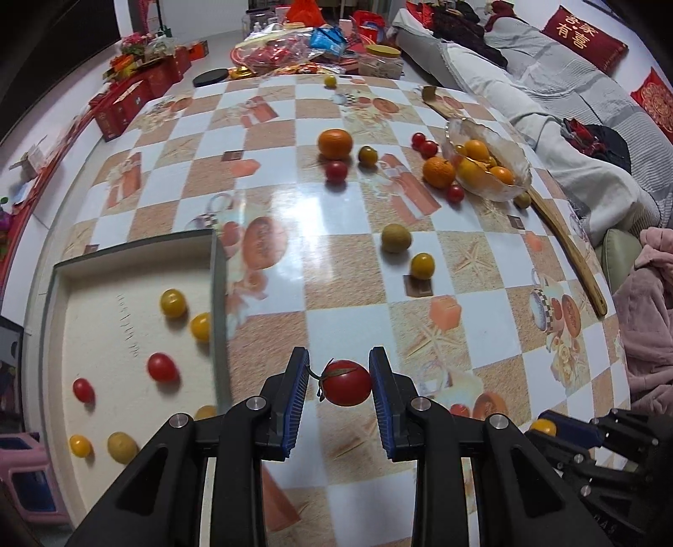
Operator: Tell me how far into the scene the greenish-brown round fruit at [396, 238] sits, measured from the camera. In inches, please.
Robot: 8.1 in
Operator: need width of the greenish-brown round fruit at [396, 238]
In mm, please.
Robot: 26 mm
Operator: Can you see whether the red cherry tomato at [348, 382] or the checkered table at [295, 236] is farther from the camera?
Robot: the checkered table
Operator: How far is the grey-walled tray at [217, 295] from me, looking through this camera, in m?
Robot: 0.168 m
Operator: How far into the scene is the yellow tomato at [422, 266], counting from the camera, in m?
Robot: 0.200 m
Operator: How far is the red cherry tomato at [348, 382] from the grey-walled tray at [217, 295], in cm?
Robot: 11.3 cm
